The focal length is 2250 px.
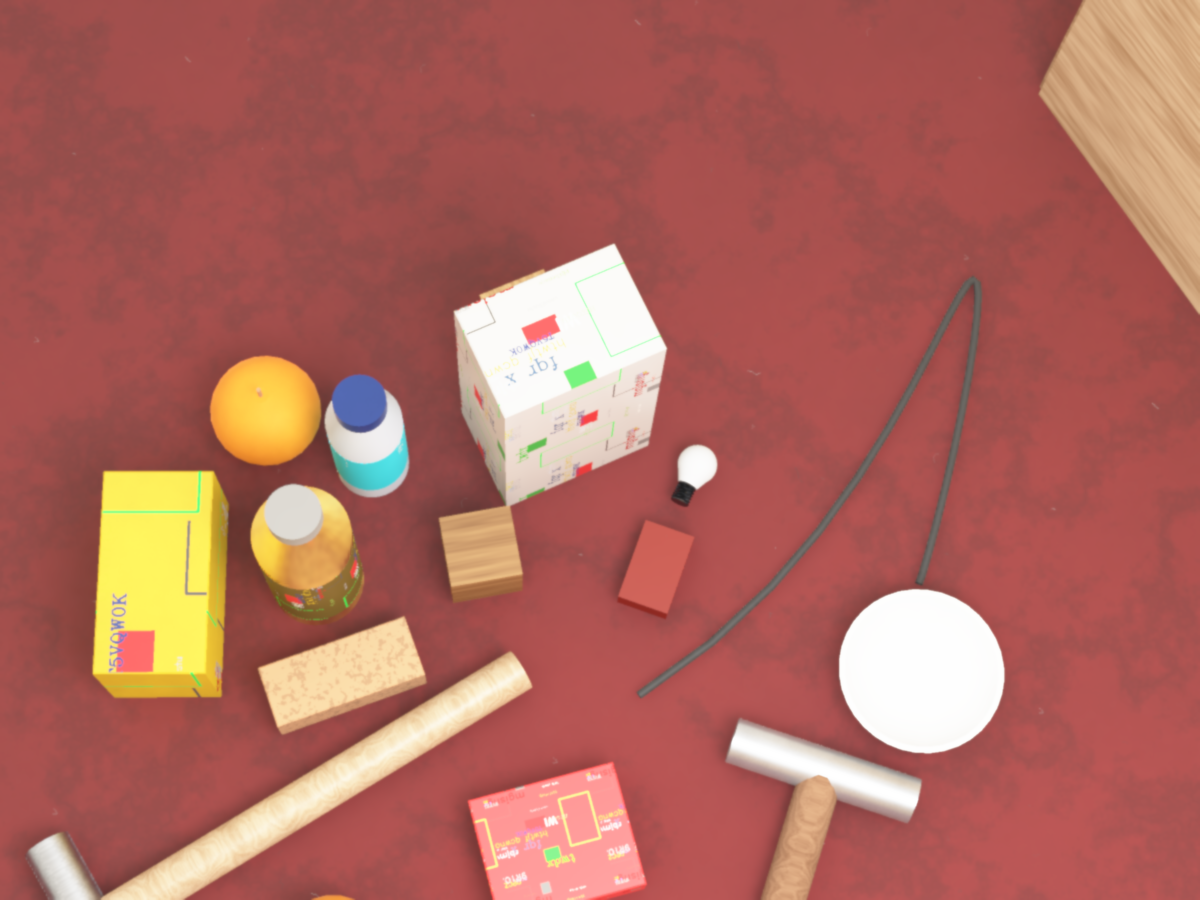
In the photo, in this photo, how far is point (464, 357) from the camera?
1242 millimetres

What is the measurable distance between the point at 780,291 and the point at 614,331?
0.754 ft

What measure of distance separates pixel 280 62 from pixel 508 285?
8.88 inches

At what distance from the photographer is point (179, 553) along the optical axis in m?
1.27

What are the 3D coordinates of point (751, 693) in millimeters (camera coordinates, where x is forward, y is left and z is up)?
(1327, -89, -143)

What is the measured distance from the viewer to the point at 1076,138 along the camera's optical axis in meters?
1.43

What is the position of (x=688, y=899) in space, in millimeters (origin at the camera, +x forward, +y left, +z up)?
(1292, -51, -258)

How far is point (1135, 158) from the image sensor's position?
4.509 ft

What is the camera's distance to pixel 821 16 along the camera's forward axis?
1.46 metres

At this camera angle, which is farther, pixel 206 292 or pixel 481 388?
pixel 206 292

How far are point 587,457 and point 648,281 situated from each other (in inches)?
5.28

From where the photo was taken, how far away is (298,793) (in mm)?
1276

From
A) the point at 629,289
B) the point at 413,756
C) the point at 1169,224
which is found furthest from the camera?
the point at 1169,224

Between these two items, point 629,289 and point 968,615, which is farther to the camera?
point 968,615

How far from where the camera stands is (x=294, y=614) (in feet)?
4.30

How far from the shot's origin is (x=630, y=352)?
1.20 meters

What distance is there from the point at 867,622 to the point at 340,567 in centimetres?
31.4
